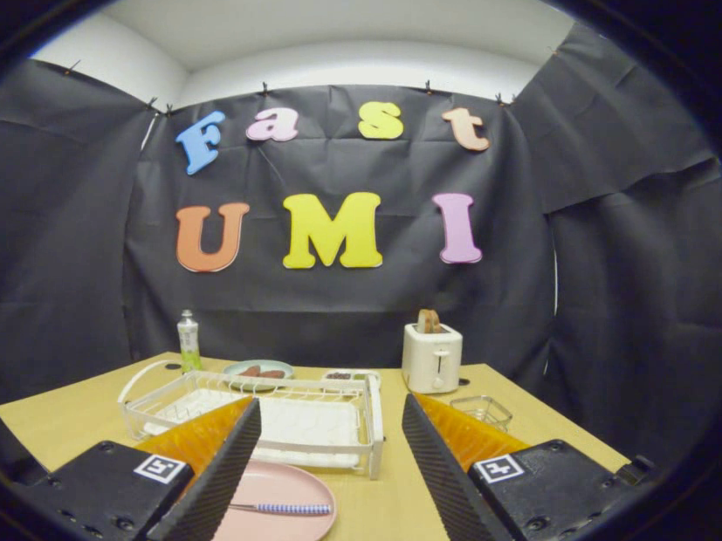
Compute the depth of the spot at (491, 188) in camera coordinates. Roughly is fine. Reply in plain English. About 1022 mm from the camera.
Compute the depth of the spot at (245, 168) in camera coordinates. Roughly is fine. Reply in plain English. About 1021 mm from the camera.
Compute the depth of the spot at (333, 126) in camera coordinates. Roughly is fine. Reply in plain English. About 1068 mm from the camera.
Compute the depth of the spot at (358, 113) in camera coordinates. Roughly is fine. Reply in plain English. About 1087 mm from the camera.
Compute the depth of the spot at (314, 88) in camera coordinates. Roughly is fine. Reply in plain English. About 1101 mm from the camera.
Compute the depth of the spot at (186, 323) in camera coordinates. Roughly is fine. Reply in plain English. About 651 mm from the camera.
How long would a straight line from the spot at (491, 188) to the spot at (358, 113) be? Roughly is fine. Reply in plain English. Somewhere around 688 mm.
